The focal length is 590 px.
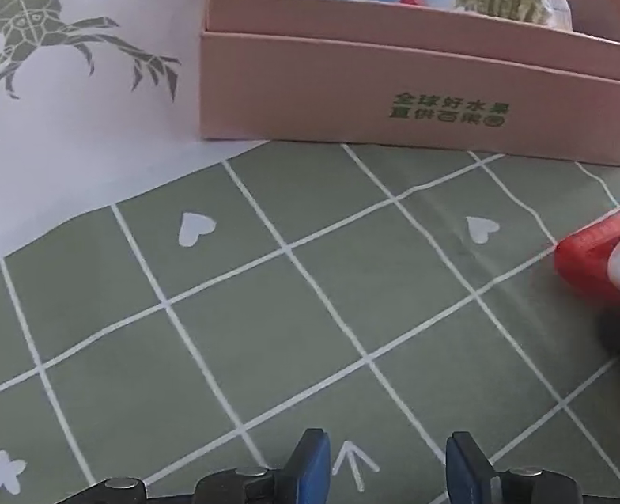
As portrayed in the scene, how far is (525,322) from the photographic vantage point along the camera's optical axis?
0.657ft

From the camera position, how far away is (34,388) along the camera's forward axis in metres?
0.169

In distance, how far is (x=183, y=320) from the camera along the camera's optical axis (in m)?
0.188

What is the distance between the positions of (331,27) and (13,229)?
0.446 ft

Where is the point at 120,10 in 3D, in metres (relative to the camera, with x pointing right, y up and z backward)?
(-0.103, 0.129, -0.287)

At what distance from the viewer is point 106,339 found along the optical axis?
182 millimetres

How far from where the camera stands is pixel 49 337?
18.0 centimetres

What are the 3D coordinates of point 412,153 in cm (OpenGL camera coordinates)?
(4.2, 4.1, -24.3)

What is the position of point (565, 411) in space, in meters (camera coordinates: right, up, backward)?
(0.085, -0.053, -0.181)

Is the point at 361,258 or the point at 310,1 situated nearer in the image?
the point at 310,1

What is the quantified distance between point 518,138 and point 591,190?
4.3 cm

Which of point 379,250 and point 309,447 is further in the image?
point 379,250

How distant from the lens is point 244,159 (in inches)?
9.15

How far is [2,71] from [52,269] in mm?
127

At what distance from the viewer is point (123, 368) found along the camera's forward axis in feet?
0.579

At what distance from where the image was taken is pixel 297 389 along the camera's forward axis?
7.01 inches

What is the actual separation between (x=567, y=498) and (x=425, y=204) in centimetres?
15.7

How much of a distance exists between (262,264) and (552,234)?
0.117 m

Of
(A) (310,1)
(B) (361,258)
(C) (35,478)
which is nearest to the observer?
(C) (35,478)

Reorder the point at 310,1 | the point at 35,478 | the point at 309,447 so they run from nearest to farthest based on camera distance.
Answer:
the point at 309,447 < the point at 35,478 < the point at 310,1

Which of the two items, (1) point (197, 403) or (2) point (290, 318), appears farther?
(2) point (290, 318)

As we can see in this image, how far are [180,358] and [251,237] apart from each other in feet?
0.171

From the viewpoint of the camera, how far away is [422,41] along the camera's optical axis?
201 mm
